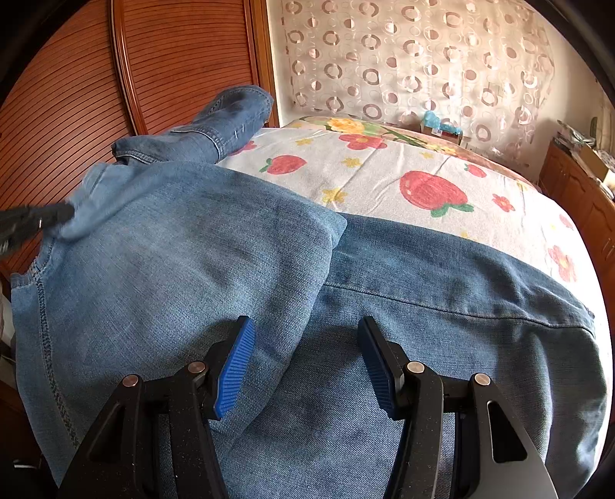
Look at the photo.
d_depth(pixel (209, 224), pixel (351, 446)) (cm): 7.6
farther object (pixel (240, 149) | pixel (170, 156)): pixel (240, 149)
pixel (240, 305) z-depth (cm): 14.1
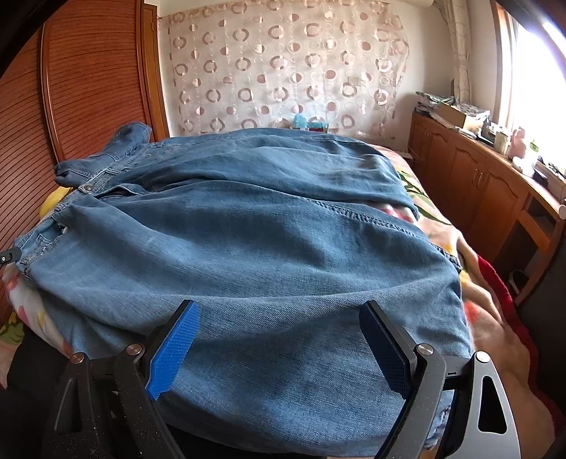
d_depth(pixel (229, 358), pixel (325, 403)) (cm): 2.1
farther object (pixel (260, 331) | pixel (295, 53)): pixel (295, 53)
pixel (195, 365) z-depth (cm): 11.9
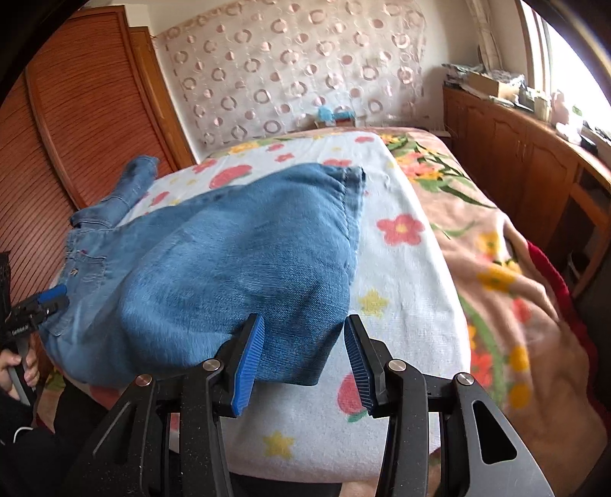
farther object (pixel (367, 349) | pixel (297, 371)): pixel (297, 371)
pixel (289, 95) z-depth (cm): 173.2
